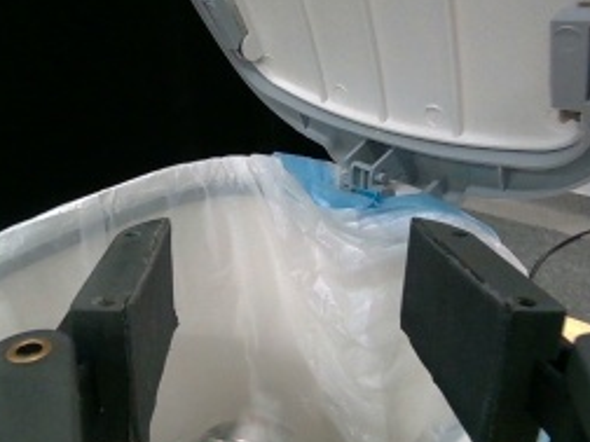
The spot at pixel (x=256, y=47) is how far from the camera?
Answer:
9.1in.
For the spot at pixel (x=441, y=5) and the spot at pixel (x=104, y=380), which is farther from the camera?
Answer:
The spot at pixel (x=441, y=5).
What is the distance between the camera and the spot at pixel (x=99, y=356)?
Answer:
2.8in.
